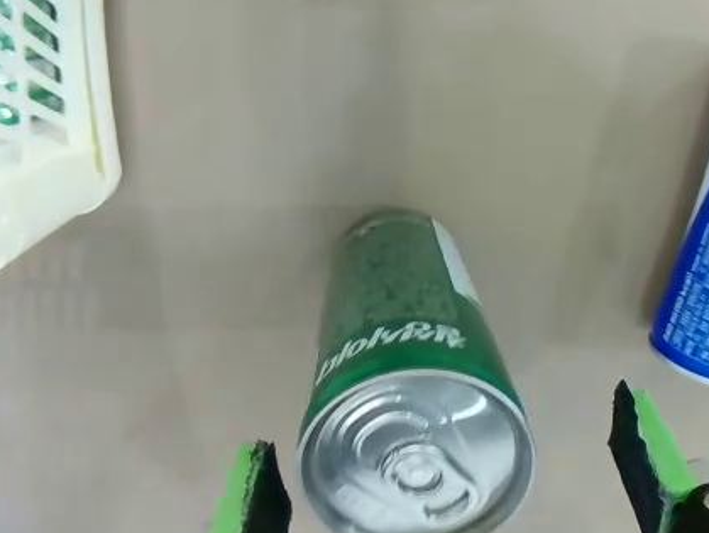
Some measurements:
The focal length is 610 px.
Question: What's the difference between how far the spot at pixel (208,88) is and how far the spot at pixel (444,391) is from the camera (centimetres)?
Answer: 10.8

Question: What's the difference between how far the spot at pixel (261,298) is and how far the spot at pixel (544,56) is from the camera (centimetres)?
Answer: 3.7

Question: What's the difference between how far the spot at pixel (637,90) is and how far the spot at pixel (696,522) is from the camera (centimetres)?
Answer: 14.0

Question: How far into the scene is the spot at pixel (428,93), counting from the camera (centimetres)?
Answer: 22.8

